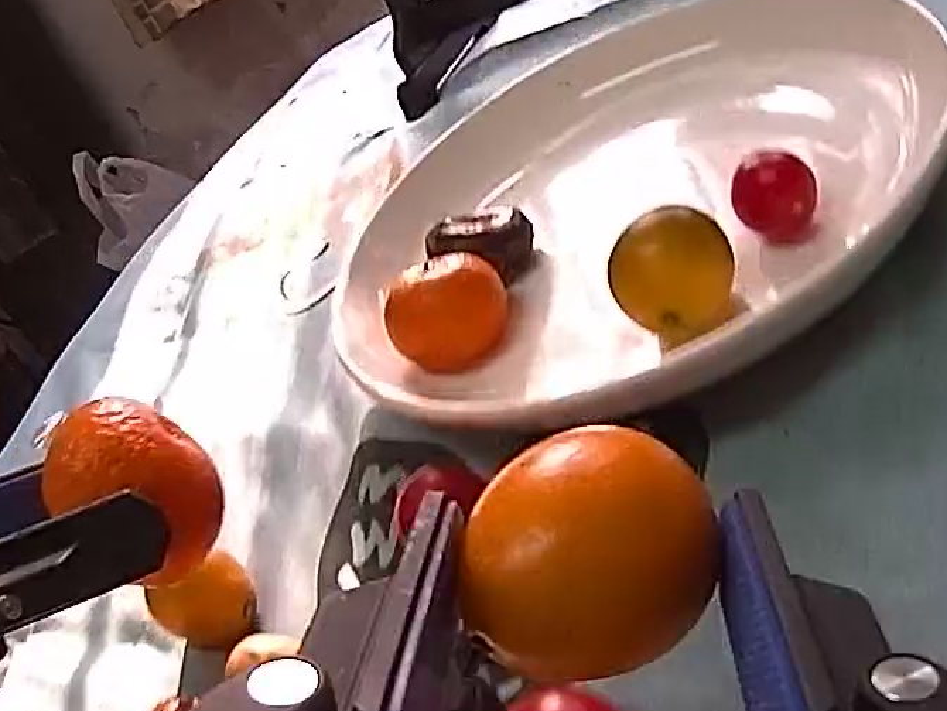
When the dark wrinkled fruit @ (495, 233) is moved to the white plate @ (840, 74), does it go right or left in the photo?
Right
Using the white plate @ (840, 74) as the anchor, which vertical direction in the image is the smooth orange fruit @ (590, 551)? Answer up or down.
Down
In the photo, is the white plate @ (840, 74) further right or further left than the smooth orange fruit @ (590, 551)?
Right
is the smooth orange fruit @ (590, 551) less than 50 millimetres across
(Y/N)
Y
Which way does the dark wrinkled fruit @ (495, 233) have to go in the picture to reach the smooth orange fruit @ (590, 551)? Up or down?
Down
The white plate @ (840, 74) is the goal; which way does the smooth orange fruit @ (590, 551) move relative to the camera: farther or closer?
Farther
